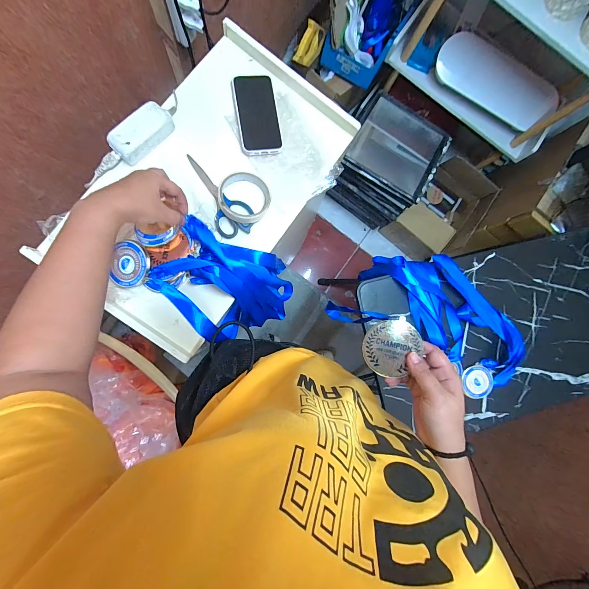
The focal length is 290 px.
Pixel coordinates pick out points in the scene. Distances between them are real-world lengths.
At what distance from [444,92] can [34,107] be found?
125.5 centimetres

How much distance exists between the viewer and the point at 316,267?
54.17 inches

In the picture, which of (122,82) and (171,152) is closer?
(171,152)

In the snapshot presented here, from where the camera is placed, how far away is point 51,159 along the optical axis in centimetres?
58.1

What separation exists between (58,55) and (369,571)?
78.5 cm

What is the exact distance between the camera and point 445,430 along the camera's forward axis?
332 millimetres

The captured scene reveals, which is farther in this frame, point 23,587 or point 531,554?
point 531,554

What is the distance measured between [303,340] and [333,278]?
0.320 meters

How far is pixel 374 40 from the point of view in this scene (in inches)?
41.78

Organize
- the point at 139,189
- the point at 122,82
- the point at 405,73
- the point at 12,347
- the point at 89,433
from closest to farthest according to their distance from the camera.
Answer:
the point at 89,433 → the point at 12,347 → the point at 139,189 → the point at 122,82 → the point at 405,73

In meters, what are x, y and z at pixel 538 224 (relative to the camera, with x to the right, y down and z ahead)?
(0.764, -0.219, 0.911)

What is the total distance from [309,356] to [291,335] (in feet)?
2.733

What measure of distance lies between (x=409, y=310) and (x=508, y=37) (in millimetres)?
1146

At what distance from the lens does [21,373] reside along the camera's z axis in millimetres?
268

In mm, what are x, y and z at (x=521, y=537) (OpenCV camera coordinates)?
(610, 652, 782)

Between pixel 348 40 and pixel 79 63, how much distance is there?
89.6 cm

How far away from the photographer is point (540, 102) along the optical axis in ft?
3.621

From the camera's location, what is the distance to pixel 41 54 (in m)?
0.466

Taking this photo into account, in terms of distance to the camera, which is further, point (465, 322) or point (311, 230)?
point (311, 230)

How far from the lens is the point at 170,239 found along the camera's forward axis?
0.475 m

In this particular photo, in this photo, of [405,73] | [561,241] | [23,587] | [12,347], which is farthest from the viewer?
[405,73]

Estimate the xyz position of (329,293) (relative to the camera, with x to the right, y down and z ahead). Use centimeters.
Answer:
(16.6, -0.3, 136.7)

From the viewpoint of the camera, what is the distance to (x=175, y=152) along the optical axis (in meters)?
0.509
